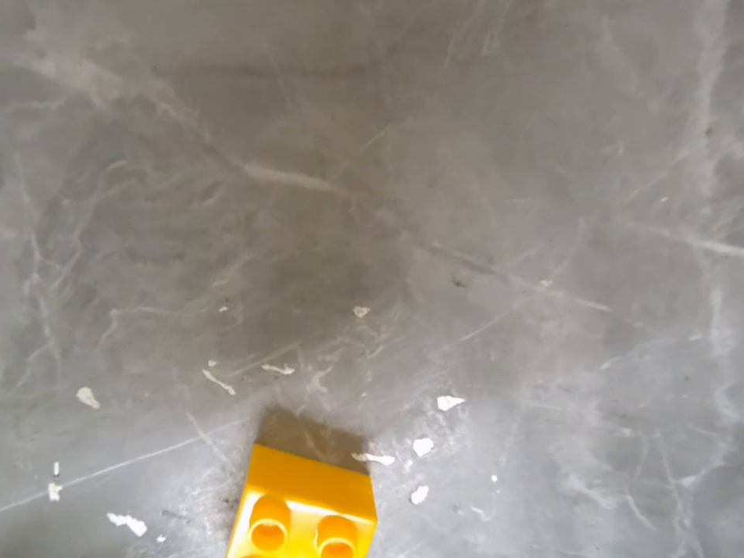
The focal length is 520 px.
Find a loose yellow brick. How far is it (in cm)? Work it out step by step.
Location: (297, 537)
Edges: (236, 522), (366, 555)
Span in the image = sqrt((366 - 236)^2 + (555 - 522)^2) = 134 px
True span: about 3.1 cm
Distance = focal length * true span / span in the image = 520 * 3.1 / 134 = 12.0 cm
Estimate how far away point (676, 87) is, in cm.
11.5
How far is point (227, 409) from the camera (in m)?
0.139
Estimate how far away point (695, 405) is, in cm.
13.7
